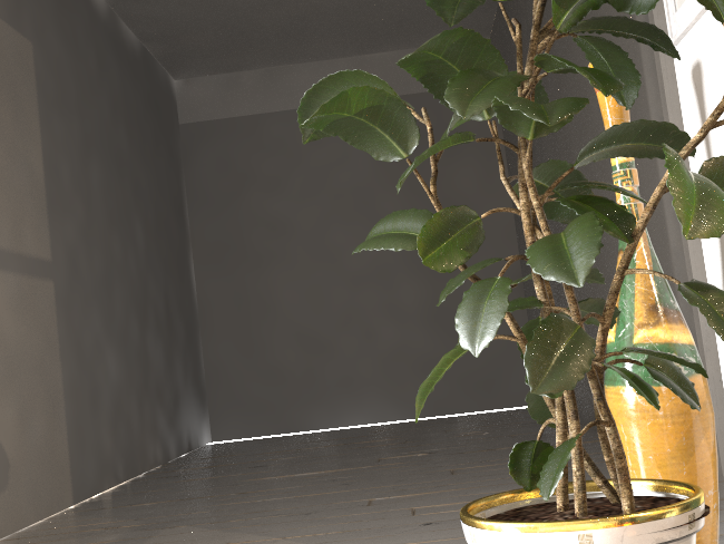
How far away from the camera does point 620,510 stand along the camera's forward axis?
1455mm

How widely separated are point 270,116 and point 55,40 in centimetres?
302

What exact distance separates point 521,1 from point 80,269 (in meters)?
3.14

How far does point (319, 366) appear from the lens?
7.94m

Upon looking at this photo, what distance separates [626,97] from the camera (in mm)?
1657

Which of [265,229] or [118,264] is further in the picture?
[265,229]

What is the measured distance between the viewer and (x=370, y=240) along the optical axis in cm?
169

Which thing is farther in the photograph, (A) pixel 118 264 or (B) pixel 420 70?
(A) pixel 118 264

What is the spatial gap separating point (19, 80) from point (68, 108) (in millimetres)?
680

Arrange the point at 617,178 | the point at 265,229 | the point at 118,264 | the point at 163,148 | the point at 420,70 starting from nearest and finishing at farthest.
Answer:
the point at 420,70 → the point at 617,178 → the point at 118,264 → the point at 163,148 → the point at 265,229

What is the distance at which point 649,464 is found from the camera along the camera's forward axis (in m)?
1.98

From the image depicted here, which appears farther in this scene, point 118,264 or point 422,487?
point 118,264

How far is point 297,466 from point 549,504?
3.79 metres

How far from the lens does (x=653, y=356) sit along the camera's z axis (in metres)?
1.54

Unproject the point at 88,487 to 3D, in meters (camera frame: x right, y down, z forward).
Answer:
(-1.37, 1.08, 4.92)

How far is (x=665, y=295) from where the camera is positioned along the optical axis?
2.04 meters

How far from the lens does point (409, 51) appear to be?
810 centimetres

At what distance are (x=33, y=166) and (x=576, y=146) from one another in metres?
2.67

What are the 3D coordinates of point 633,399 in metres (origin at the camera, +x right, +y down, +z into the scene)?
(0.55, 0.26, 2.00)

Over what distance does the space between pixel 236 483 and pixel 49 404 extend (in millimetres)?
980

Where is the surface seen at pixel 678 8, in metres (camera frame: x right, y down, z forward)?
(0.72, -0.60, 2.23)

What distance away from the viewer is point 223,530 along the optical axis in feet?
11.3

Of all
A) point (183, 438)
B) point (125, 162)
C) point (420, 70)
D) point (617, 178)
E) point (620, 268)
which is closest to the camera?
point (620, 268)
